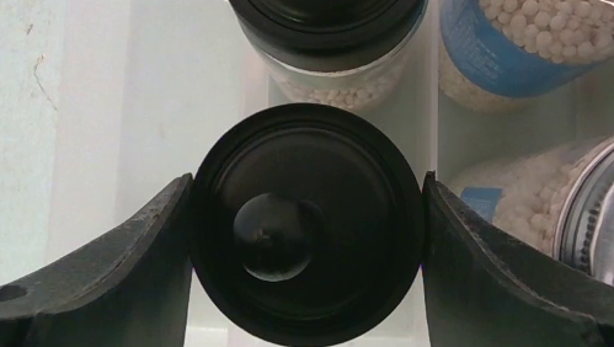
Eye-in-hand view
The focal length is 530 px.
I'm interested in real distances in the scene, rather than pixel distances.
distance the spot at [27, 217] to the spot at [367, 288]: 0.199 m
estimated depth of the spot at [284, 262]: 0.104 m
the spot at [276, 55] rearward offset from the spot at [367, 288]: 0.022 m
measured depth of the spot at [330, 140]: 0.134 m
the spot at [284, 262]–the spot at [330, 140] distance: 0.041 m
